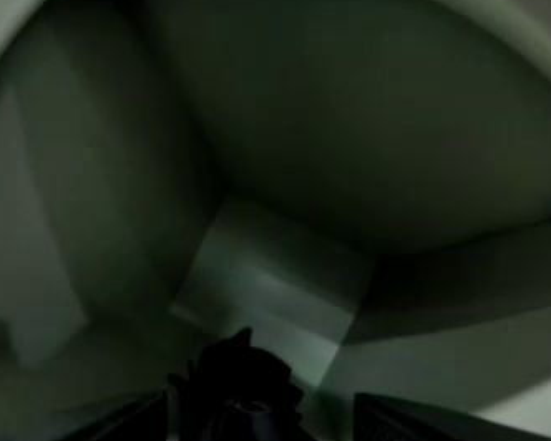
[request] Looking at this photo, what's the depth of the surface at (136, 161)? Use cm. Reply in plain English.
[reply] Relative to the camera, the surface at (136, 161) sits at a depth of 16.8 cm.
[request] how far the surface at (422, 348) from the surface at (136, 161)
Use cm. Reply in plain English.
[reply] As the crow flies, the surface at (422, 348) to the surface at (136, 161) is 26.8 cm.
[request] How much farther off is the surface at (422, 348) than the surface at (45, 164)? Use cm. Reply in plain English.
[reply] The offset in depth of the surface at (422, 348) relative to the surface at (45, 164) is 7.8 cm.
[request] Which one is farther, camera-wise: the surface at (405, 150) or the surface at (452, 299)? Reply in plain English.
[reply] Between the surface at (405, 150) and the surface at (452, 299), the greater distance from the camera belongs to the surface at (452, 299).
